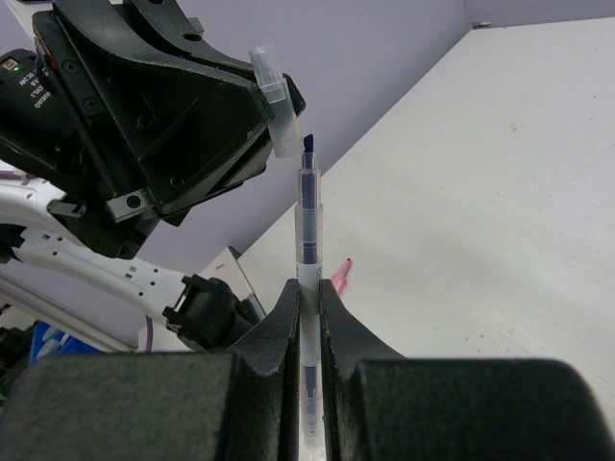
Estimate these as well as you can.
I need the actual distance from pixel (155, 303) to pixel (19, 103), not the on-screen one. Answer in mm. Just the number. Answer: 297
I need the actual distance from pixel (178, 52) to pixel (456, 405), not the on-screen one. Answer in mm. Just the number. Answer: 166
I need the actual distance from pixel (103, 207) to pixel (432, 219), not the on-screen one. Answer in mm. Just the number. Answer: 404
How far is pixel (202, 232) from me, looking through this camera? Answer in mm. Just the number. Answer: 776
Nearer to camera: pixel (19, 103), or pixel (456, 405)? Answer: pixel (456, 405)
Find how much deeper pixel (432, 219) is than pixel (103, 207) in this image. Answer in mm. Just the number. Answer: 247
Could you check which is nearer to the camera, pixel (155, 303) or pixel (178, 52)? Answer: pixel (178, 52)
